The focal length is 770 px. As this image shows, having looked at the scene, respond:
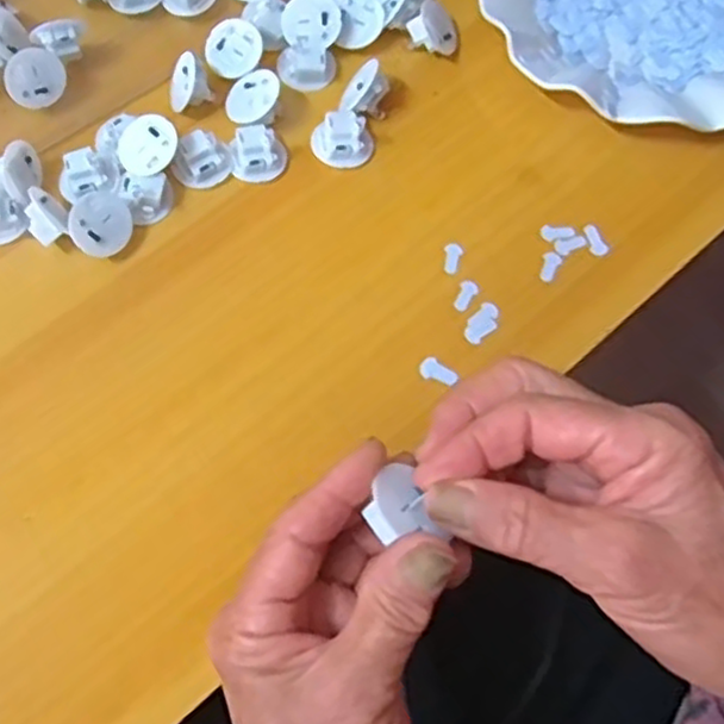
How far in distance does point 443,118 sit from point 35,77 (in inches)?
8.97

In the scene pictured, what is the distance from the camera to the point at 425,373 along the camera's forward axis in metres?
0.389

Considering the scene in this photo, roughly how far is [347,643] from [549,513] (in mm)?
81

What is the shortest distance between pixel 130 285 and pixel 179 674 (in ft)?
0.572

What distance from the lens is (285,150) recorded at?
1.342 feet

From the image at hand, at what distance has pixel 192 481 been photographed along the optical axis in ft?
1.165

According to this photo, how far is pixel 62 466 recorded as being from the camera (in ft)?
1.143

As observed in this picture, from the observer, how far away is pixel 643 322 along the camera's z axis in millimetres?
996

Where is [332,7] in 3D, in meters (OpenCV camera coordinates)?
(-0.016, -0.199, 0.416)

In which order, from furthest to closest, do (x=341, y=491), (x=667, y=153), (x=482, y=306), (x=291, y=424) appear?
(x=667, y=153) > (x=482, y=306) > (x=291, y=424) > (x=341, y=491)

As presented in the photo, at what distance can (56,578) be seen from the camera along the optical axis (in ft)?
1.108

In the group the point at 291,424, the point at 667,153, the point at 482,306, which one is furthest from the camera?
the point at 667,153

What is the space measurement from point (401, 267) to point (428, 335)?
0.038 metres

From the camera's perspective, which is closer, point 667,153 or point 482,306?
point 482,306

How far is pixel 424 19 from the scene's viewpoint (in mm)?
429

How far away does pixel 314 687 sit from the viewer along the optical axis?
0.280 meters

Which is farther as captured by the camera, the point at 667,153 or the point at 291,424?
the point at 667,153

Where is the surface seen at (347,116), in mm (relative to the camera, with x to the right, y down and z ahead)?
(-9, -133, 410)

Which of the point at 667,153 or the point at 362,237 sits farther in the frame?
the point at 667,153

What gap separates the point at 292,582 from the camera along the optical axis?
0.297m

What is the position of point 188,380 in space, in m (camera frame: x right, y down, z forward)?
(-0.084, 0.008, 0.366)

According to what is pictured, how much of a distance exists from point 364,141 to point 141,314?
0.503ft

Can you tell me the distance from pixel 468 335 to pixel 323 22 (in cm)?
18.9
